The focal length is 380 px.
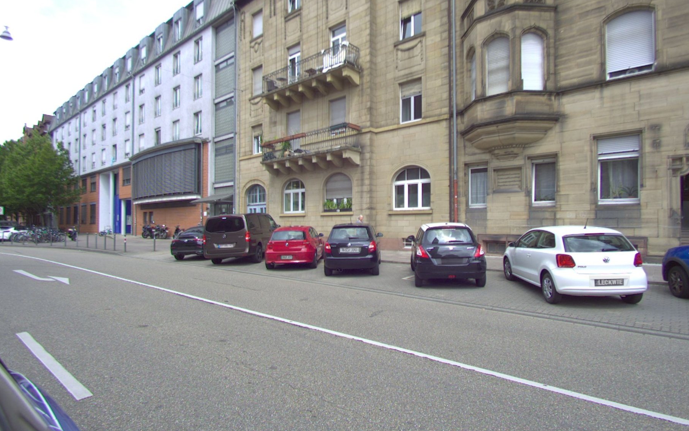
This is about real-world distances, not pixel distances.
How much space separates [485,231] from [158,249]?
18.9 m

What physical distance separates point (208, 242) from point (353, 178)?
7188 mm

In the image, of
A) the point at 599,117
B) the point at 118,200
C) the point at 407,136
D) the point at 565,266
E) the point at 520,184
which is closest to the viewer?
the point at 565,266

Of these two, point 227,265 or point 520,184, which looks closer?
point 520,184

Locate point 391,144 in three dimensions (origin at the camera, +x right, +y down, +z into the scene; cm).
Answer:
(211, -310, 1696)

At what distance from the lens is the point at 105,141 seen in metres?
43.8

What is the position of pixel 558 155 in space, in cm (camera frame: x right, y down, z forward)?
(713, -192, 1262)

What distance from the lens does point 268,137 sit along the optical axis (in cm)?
2304

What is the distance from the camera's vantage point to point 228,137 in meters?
26.5

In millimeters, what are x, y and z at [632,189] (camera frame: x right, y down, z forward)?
(8911, -784, 11705)

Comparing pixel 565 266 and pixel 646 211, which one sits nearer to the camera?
pixel 565 266

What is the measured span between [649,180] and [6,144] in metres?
77.1

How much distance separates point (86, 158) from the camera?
47975mm

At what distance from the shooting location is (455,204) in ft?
48.6

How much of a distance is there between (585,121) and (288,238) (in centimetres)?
1022

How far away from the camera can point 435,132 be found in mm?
15500

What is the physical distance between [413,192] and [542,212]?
5.59m

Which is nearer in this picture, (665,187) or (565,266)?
(565,266)

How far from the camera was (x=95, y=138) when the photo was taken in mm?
45788

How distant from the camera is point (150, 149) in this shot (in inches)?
1223

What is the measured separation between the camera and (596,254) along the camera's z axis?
22.4 feet

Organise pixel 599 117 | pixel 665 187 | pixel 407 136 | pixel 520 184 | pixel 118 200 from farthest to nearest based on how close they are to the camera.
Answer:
pixel 118 200 > pixel 407 136 > pixel 520 184 > pixel 599 117 > pixel 665 187

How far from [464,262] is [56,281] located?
1083cm
